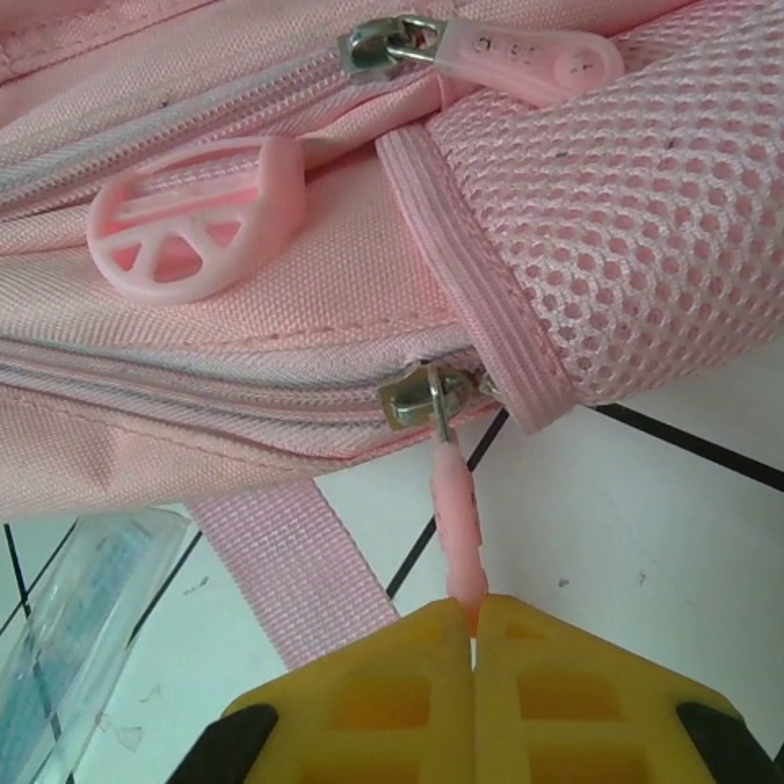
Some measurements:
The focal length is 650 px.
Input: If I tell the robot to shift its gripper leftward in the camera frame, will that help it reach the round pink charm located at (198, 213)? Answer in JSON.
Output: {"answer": "yes"}
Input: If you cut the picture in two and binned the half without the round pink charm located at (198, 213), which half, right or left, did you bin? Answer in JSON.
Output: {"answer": "right"}
